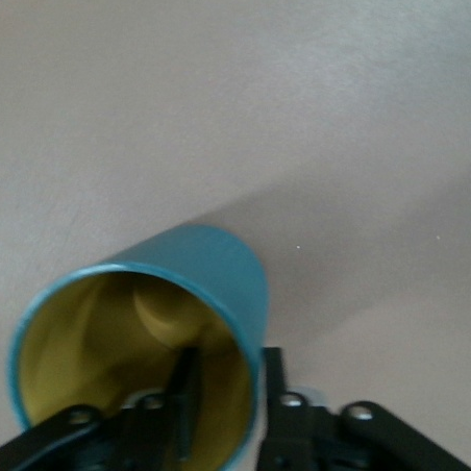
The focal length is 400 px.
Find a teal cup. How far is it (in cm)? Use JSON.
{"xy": [102, 336], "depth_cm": 17.3}
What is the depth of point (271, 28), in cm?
18.7
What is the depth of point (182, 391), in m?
0.128
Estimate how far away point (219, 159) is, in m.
0.196
